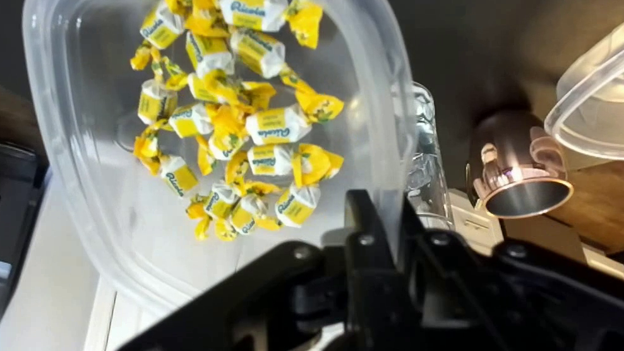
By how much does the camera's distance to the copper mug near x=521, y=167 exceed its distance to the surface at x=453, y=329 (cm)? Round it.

39 centimeters

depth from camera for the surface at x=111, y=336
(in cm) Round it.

195 centimeters

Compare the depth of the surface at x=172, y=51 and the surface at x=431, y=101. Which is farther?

The surface at x=431, y=101

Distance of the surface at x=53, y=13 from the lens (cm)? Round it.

19 centimeters

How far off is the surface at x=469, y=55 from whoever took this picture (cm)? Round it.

45 centimeters

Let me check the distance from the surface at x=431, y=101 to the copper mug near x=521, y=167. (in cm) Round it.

11 centimeters

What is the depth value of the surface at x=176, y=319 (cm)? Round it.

9 centimeters

